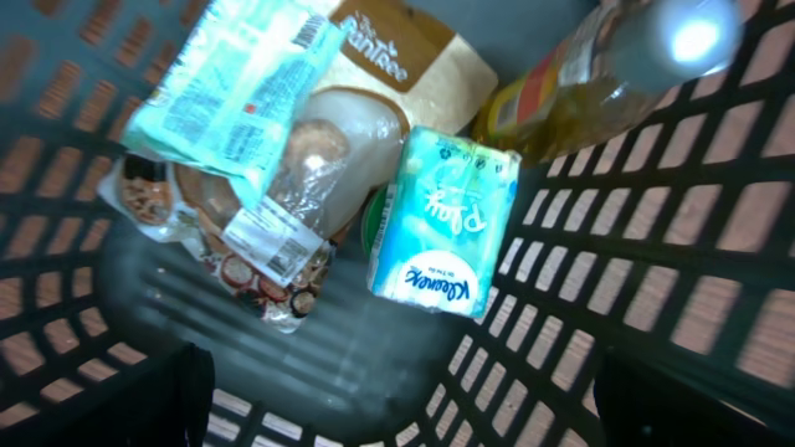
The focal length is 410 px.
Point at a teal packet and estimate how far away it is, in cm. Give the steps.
Pixel: (214, 119)
Endpoints: (178, 57), (292, 116)
Size in pixels = √((292 - 178)² + (116 - 57)²) = 128 px
Physical size ≈ 6.9 cm
Depth = focal length · physical size / size in pixels = 410 · 6.9 / 128 = 22.1 cm
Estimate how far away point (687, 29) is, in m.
0.125
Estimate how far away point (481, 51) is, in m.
0.287
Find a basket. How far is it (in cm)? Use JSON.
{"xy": [647, 267], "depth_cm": 16.2}
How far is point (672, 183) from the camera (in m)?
0.171
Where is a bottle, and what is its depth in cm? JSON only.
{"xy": [644, 45], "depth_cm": 13.2}
